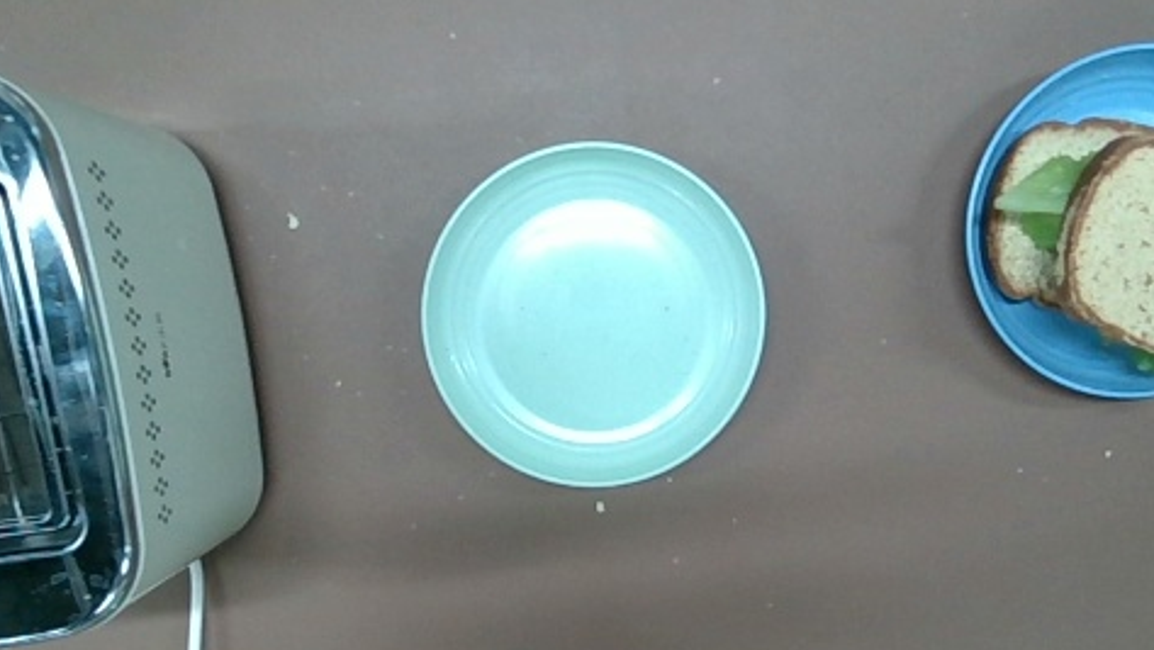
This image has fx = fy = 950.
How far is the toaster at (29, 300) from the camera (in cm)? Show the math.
Real size ~ 23.7 cm
Edge pixels: (29, 91), (29, 641)
Apparent size = 641 - 91 = 550 px
Distance = focal length * real size / apparent size = 950 * 23.7 / 550 = 40.9 cm
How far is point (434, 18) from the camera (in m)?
0.546
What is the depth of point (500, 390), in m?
0.568
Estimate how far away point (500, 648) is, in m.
0.601
